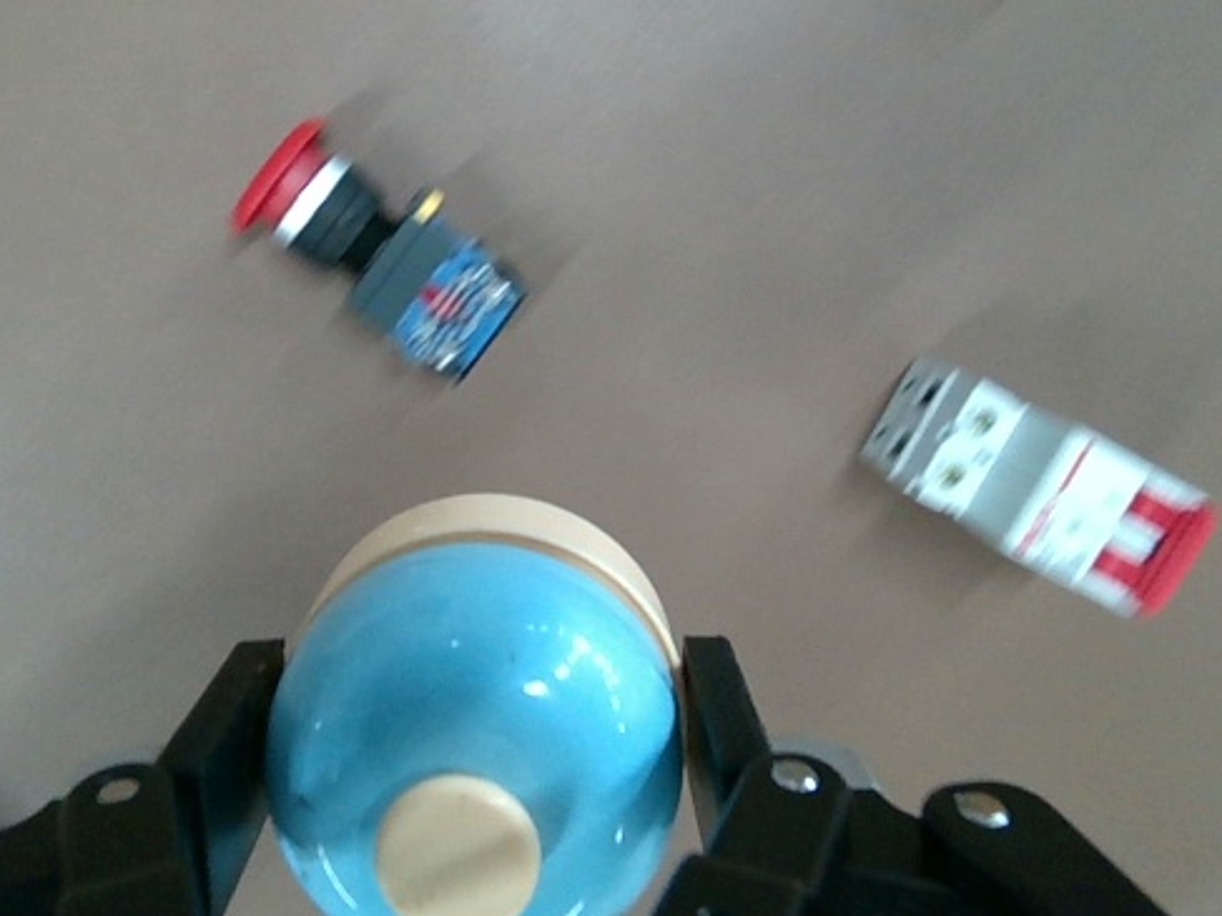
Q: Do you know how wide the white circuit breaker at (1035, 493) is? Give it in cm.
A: Approx. 4.0 centimetres.
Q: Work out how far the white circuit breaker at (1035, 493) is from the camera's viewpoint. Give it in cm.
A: Approx. 25.4 centimetres.
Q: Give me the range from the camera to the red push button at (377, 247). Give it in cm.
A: Approx. 26.8 centimetres.
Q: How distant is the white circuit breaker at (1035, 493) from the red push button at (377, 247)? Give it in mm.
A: Approx. 187 millimetres.
